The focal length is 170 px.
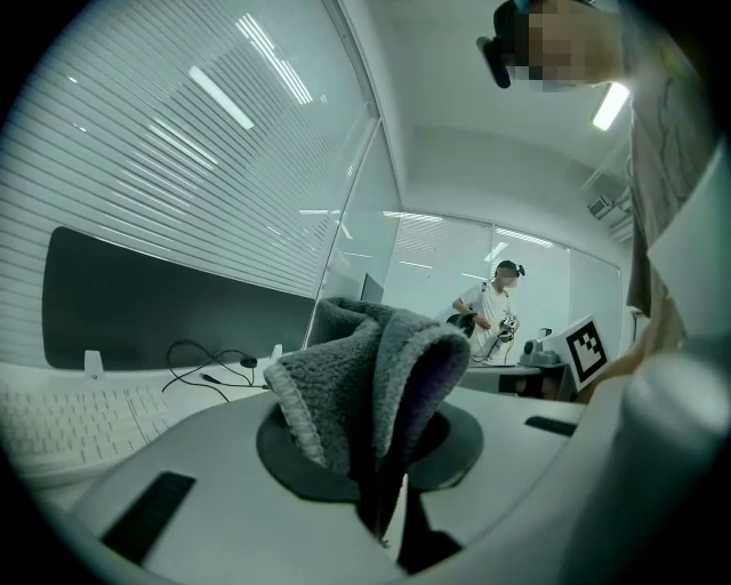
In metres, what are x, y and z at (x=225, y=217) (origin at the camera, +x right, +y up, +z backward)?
(-0.372, 0.194, -0.371)

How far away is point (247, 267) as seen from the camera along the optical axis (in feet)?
1.562

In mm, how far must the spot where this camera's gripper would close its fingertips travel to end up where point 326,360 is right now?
67

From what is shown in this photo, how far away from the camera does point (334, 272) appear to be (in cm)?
93.6

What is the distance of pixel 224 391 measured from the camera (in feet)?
0.991

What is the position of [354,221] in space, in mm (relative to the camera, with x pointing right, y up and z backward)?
(-59, 429, -1032)

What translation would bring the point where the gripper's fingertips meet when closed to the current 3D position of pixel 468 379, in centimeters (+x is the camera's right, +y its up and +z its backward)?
(9.8, -3.8, -3.8)

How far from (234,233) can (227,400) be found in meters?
0.428

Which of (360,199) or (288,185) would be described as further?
(360,199)

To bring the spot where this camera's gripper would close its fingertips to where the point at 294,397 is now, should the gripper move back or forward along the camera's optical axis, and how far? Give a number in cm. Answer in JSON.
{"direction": "back", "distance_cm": 6.5}

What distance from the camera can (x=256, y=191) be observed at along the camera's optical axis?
1.413 ft

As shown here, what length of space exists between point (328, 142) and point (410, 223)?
65.19 inches

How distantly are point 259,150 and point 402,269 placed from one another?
182.9 centimetres

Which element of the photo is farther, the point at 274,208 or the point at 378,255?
the point at 378,255

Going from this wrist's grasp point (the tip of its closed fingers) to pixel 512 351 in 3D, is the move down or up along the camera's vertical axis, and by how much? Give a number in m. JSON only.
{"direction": "down", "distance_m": 0.632}

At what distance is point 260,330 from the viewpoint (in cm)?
50.6

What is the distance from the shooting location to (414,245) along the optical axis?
80.38 inches

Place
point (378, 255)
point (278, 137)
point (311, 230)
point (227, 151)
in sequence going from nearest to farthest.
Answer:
point (227, 151) → point (278, 137) → point (311, 230) → point (378, 255)

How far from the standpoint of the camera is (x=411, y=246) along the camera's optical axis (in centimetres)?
204.6

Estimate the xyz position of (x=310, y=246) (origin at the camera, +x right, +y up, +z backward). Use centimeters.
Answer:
(-23.8, 19.3, -73.1)

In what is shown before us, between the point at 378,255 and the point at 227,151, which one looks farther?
the point at 378,255

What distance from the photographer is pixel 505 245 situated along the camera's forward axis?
1.709m

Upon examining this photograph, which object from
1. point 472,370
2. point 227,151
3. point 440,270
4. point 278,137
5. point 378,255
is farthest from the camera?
point 440,270

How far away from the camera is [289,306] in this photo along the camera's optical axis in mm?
611

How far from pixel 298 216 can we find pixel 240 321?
0.437 m

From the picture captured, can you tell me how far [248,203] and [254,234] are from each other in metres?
0.095

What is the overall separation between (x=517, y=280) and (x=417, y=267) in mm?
1219
